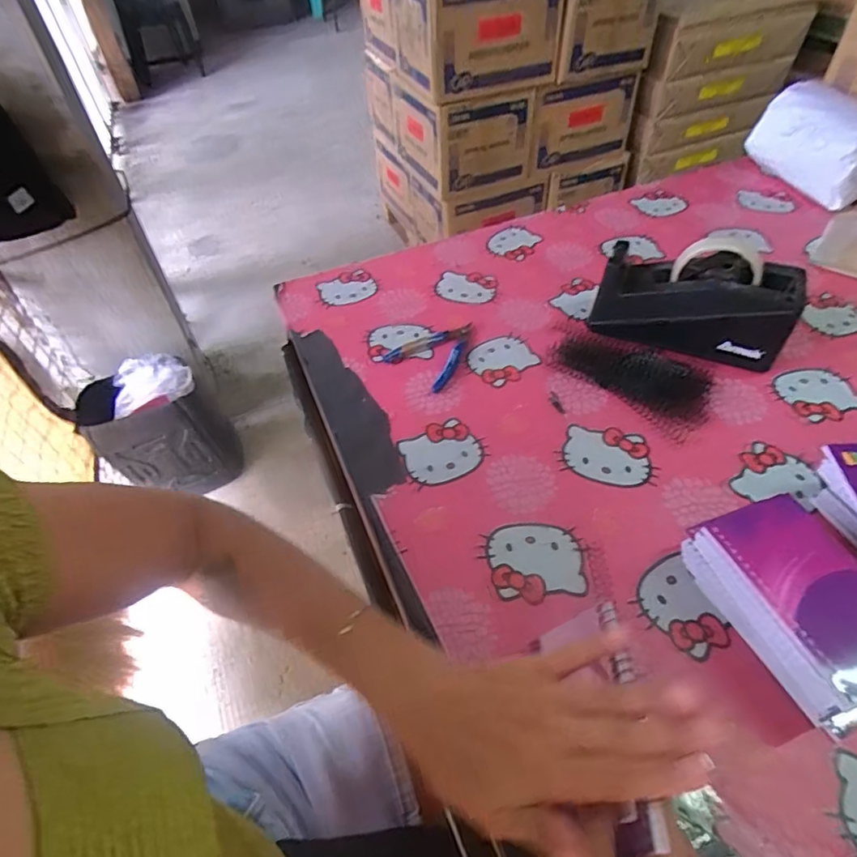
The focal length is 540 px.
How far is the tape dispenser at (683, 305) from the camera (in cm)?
59.0
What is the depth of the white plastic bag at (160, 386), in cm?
134.1
